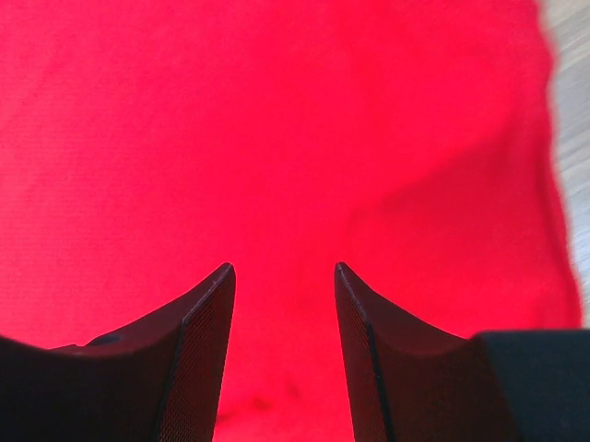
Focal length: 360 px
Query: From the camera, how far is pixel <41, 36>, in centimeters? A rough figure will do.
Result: Roughly 29 cm.
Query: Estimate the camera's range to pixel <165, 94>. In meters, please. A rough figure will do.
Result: Maybe 0.26 m.
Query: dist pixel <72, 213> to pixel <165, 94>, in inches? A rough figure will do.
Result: Looks like 6 in.
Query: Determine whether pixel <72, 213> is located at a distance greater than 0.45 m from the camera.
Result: Nope.
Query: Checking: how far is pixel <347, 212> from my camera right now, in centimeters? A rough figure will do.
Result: The depth is 23 cm.
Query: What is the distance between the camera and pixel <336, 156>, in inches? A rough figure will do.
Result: Its depth is about 9 in.
